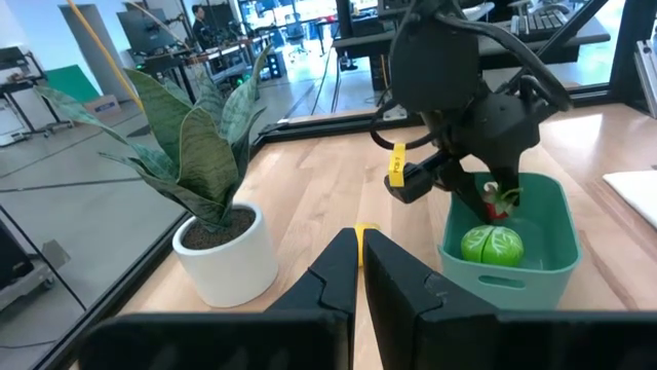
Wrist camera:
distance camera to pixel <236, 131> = 32 cm
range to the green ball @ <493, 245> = 30 cm
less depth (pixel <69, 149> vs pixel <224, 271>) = pixel <224, 271>
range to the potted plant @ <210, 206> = 33 cm
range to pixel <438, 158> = 32 cm
